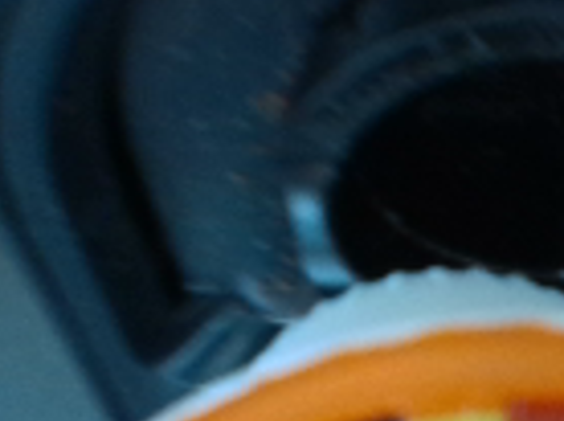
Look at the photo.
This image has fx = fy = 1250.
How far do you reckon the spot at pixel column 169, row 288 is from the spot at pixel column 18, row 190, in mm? 28 mm
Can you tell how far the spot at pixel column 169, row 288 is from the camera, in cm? 15.1 cm
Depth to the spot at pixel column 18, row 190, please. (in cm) 12.9 cm
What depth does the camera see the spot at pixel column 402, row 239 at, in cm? 13.9 cm
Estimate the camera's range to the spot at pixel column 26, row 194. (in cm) 13.0 cm
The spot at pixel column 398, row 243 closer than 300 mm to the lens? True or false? True
